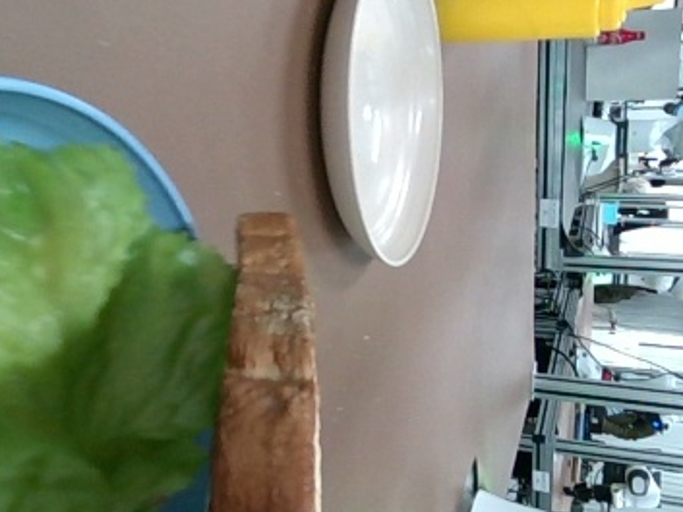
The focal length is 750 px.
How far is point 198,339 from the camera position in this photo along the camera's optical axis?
18.8 centimetres

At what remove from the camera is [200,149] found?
0.319m

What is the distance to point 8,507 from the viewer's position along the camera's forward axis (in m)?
0.170

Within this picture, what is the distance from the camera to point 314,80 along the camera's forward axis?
0.426 metres

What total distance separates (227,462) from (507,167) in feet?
3.407

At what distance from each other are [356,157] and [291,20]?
0.318 feet

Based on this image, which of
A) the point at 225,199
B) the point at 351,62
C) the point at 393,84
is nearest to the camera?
the point at 225,199

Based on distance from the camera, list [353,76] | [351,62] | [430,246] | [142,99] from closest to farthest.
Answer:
[142,99], [351,62], [353,76], [430,246]

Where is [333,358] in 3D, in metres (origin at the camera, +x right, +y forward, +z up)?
(-0.005, 0.477, -0.065)

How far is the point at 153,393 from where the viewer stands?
186 millimetres

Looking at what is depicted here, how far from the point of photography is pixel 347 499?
0.514m

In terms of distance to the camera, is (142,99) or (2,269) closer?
(2,269)

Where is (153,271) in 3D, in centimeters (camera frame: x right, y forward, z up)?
(-4.9, 19.6, -0.4)

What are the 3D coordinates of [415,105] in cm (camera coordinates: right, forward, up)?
(5.3, 54.7, 10.9)

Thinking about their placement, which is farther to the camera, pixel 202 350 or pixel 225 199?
pixel 225 199

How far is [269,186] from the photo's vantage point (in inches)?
15.03

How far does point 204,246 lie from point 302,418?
0.090 m

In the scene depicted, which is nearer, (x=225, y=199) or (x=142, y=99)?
(x=142, y=99)

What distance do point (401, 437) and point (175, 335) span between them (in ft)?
1.569

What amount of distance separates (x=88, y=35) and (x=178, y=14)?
58mm

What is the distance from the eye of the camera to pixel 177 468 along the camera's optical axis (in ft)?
0.609

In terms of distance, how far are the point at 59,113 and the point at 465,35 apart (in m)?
0.437

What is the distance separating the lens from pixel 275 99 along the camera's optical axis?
38.3cm
